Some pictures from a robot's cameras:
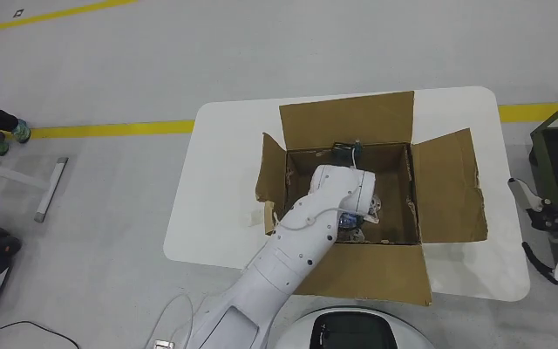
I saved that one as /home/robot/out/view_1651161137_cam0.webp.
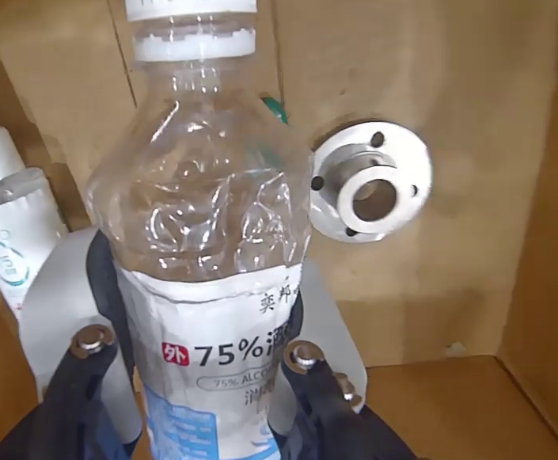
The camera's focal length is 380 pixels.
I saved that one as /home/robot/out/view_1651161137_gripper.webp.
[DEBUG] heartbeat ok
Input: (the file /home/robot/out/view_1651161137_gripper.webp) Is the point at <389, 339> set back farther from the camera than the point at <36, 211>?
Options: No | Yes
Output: Yes
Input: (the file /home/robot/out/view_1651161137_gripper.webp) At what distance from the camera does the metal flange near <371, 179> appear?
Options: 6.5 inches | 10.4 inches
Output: 6.5 inches
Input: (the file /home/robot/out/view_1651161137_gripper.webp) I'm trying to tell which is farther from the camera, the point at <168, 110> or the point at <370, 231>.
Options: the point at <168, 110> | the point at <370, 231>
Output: the point at <370, 231>
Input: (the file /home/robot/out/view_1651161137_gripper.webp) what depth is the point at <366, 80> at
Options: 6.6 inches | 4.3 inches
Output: 6.6 inches
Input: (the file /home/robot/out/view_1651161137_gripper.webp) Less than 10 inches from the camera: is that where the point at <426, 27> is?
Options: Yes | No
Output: Yes
